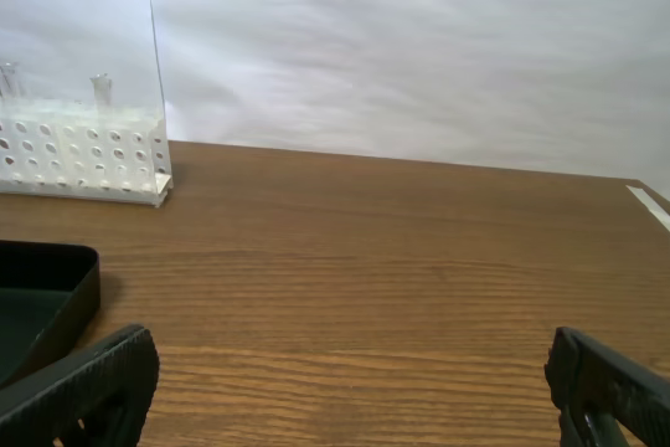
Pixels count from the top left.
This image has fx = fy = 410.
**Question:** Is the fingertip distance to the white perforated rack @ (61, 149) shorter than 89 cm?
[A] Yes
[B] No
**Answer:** [A]

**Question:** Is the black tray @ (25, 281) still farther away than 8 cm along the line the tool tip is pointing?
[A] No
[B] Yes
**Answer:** [B]

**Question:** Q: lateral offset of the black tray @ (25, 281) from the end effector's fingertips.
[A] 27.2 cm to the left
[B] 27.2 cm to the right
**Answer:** [A]

